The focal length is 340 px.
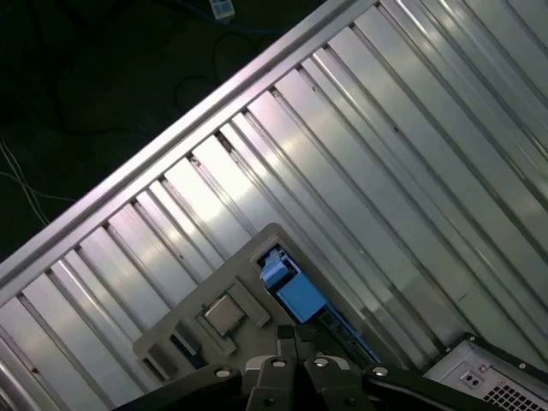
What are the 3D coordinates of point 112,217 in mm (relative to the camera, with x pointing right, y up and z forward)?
(-177, -9, 375)

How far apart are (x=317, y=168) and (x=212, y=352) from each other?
0.758 ft

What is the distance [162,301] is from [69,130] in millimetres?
1085

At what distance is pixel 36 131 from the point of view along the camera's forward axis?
1192mm

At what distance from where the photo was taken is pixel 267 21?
4.040 ft

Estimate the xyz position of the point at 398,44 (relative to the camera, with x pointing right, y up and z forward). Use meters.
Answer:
(0.148, 0.193, 0.393)

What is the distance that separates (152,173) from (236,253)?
129mm

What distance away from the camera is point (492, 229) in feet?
1.270

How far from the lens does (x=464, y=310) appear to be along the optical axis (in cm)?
38.2

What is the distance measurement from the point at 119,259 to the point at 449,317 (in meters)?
0.376

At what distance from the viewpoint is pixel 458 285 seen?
1.256 ft

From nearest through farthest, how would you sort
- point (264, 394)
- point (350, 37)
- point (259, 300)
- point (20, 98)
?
1. point (264, 394)
2. point (259, 300)
3. point (350, 37)
4. point (20, 98)

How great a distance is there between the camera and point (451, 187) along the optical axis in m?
0.388

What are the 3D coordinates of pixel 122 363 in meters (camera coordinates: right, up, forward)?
(-0.164, -0.169, 0.369)

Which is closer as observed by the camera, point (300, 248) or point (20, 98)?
point (300, 248)

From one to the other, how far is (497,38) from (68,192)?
4.165 feet

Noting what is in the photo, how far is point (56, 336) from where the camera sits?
0.371 meters

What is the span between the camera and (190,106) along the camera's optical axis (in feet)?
3.970

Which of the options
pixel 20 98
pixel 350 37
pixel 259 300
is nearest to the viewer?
pixel 259 300

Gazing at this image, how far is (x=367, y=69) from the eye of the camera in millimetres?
391

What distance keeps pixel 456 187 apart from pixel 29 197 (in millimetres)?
1332

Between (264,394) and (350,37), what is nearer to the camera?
(264,394)

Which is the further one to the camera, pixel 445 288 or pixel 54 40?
pixel 54 40
